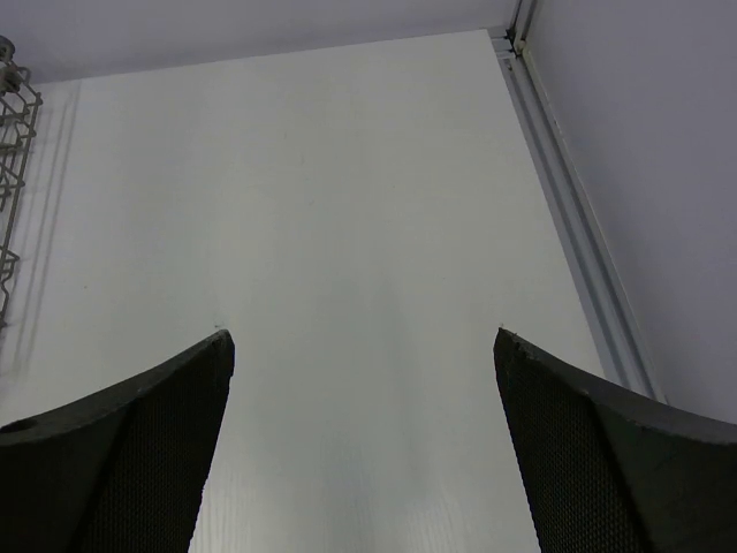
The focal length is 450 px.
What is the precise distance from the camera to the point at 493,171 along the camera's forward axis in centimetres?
56.4

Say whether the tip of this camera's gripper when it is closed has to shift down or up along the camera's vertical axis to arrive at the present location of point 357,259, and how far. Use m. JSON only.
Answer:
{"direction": "up", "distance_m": 0.041}

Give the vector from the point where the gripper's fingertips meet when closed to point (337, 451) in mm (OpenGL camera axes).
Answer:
(-26, -148, -287)

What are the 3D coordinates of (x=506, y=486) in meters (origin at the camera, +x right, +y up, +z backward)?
(0.131, -0.196, -0.418)

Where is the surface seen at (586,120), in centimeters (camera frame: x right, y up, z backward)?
(27.5, 19.6, -55.8)

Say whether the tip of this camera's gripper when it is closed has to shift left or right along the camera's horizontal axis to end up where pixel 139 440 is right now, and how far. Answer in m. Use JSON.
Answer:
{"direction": "left", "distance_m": 0.043}

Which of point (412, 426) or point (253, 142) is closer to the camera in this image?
point (412, 426)

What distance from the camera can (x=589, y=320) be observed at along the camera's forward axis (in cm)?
48.3

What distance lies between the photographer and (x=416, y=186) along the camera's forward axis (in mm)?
560

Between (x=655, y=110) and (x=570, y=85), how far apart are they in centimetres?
17.1

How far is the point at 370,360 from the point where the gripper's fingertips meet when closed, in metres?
0.330

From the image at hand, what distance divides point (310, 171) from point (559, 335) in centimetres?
35.4

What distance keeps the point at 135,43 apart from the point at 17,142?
0.212 metres

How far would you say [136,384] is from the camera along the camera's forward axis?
0.099 m

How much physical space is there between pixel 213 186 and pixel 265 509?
381mm

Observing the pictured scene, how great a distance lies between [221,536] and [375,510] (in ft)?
0.471

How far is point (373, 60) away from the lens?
655 mm

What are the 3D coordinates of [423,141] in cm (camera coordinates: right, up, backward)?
(7.4, 17.9, -58.9)

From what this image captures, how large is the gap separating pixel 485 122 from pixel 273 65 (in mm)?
320

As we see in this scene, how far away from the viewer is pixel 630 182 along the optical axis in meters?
0.491

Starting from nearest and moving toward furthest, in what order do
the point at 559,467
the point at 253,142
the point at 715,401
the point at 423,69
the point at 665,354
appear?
the point at 559,467, the point at 715,401, the point at 665,354, the point at 253,142, the point at 423,69

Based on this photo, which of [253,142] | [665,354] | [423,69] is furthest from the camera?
[423,69]

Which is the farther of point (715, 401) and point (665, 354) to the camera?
point (665, 354)

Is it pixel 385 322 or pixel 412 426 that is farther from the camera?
pixel 385 322

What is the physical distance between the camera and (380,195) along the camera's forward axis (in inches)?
21.90

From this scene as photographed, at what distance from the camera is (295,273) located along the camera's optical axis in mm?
517

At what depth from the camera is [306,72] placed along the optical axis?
25.61 inches
